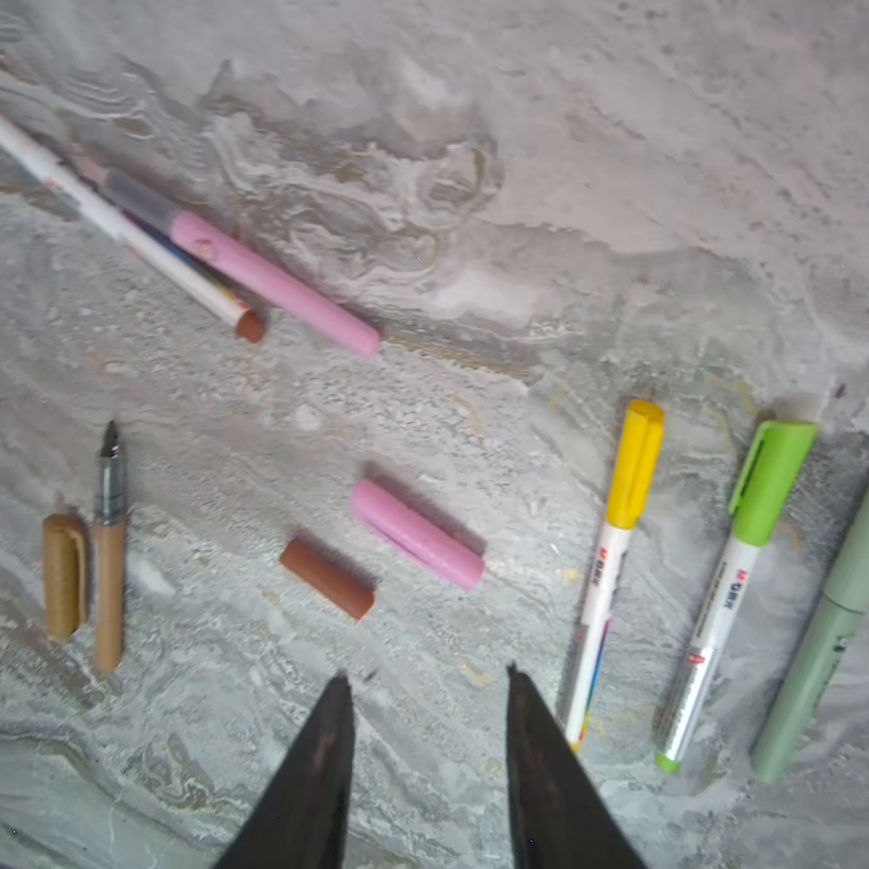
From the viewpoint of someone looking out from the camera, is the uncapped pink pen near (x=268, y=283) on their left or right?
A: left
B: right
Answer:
A
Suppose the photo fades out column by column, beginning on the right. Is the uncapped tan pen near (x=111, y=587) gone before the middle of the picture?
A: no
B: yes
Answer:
A
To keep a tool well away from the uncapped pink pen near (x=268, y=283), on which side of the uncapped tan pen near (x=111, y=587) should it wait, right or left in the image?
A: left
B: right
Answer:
A
